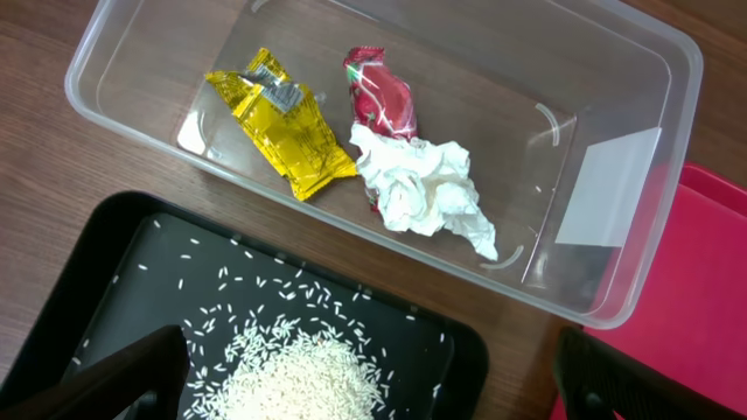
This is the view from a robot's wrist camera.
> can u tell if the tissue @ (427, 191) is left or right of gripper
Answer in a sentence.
To grasp the tissue @ (427, 191), the jaws have to slide right.
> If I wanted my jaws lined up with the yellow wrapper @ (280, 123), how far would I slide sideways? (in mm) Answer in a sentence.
The lateral move that lines the hand up with the yellow wrapper @ (280, 123) is 59 mm to the left.
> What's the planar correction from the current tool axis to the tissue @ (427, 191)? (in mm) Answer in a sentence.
Move the gripper 36 mm to the right and 26 mm down.
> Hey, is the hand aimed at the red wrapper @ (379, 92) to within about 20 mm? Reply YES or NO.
NO
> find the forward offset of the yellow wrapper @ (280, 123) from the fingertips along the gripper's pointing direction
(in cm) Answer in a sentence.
Only counting the approach direction, the yellow wrapper @ (280, 123) is forward of the fingertip plane by 17.2 cm.
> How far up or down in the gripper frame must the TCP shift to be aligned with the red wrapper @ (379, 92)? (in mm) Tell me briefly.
Go 31 mm up.
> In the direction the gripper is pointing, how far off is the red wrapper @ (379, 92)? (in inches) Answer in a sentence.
The red wrapper @ (379, 92) lies ahead of the gripper tips, along the gripper axis, by 7.8 in.
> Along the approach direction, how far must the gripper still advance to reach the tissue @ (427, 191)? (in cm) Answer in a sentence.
In the pointing direction, the distance still to close between the jaws and the tissue @ (427, 191) is 15.8 cm.
